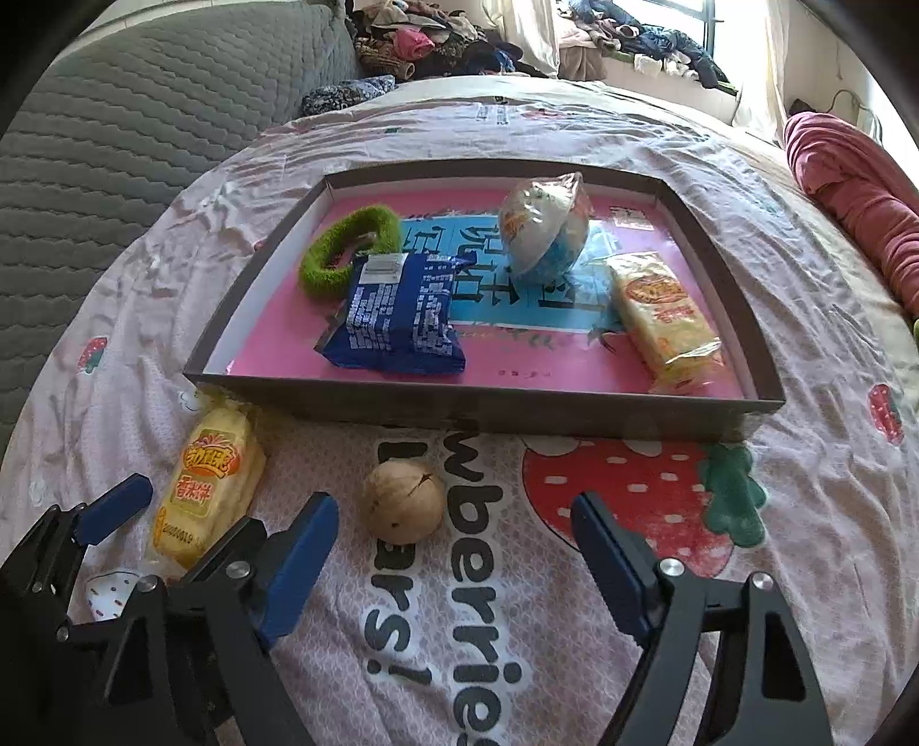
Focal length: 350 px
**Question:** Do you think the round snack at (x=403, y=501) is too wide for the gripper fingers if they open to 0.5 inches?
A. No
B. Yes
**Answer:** B.

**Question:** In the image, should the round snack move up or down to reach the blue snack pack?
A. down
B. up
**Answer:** B.

